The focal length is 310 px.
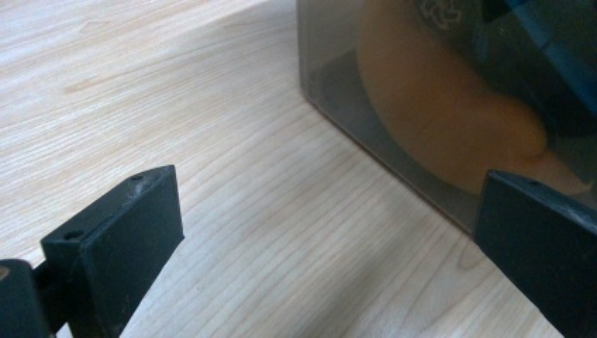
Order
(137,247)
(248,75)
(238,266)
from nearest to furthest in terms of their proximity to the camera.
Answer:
(137,247)
(238,266)
(248,75)

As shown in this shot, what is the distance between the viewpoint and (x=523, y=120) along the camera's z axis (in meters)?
0.09

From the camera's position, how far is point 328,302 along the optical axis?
13.3 centimetres

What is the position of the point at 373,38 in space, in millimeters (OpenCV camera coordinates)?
(32, -56, 131)

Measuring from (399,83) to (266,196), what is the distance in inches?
3.27

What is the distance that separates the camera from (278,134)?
0.596 feet

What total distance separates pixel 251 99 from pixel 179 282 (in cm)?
11.5

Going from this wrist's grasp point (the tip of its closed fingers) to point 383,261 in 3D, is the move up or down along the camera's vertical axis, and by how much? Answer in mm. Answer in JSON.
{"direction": "down", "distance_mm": 36}

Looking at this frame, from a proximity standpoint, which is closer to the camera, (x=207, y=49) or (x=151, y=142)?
(x=151, y=142)

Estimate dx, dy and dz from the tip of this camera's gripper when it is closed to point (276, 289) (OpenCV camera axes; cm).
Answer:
(-1.9, 4.5, 2.1)

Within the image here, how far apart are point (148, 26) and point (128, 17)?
0.066 ft

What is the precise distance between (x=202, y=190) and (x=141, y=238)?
0.09 meters

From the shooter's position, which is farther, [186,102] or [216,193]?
[186,102]

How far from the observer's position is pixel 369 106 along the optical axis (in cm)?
15.5

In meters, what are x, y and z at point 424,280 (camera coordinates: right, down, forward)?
(0.058, 0.052, 0.141)

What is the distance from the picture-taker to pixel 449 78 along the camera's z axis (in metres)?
0.10

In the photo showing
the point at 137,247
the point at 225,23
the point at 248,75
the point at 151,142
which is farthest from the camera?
the point at 225,23

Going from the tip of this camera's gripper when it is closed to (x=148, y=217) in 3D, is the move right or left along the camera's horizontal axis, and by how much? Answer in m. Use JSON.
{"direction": "left", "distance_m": 0.046}

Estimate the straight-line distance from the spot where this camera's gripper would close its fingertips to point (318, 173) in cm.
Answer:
5.5

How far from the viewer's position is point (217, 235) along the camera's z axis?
14.6 centimetres

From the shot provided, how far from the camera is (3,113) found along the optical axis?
0.18 meters

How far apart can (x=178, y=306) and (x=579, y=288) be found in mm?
131

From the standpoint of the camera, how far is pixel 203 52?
0.715ft

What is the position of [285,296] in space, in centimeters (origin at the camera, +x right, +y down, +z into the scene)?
(-0.6, 5.6, 13.3)

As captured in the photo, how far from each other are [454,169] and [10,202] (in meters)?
0.21

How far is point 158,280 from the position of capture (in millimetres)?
133

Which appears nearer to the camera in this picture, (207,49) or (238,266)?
(238,266)
